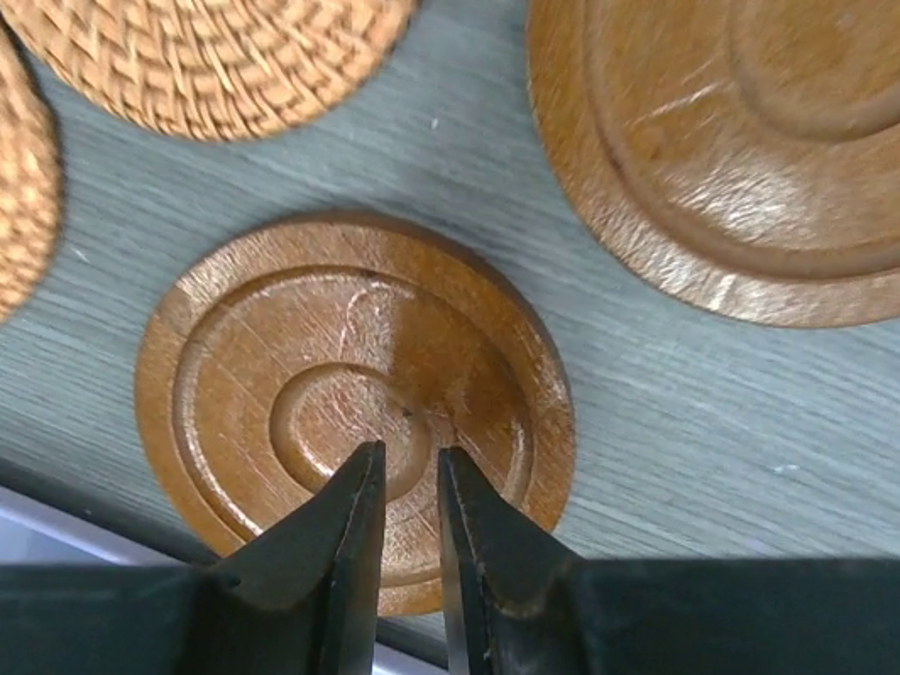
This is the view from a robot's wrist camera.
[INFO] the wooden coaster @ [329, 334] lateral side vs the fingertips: left
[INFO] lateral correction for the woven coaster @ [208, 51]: left
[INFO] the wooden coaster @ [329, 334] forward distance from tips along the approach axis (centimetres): 2.2
